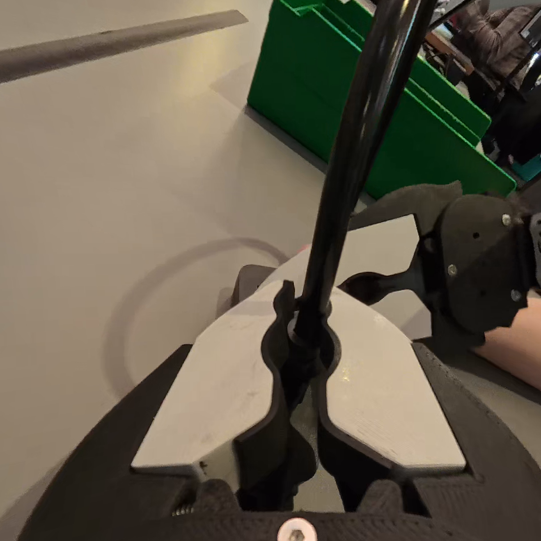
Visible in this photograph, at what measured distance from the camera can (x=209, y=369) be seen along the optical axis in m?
0.086

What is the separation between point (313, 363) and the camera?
4.78 inches

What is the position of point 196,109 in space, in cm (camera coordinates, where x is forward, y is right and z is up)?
(32.5, -6.3, 14.1)

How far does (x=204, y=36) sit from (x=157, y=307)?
14.84 inches

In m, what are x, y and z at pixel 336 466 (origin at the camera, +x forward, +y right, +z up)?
(0.067, 0.015, -0.043)

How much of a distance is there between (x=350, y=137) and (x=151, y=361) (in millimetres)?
140

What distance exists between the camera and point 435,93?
47.0 centimetres

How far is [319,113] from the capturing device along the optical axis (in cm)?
34.9

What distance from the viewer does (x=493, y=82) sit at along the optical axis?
5.298 feet

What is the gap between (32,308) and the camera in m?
0.162

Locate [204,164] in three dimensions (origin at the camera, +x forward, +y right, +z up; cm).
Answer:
(28.3, -5.0, 8.2)

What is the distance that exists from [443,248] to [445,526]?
0.457ft

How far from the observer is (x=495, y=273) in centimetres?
16.4

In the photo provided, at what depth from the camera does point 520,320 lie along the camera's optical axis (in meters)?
0.264

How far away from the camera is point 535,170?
12.436 ft

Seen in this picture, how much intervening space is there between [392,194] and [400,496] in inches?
5.48
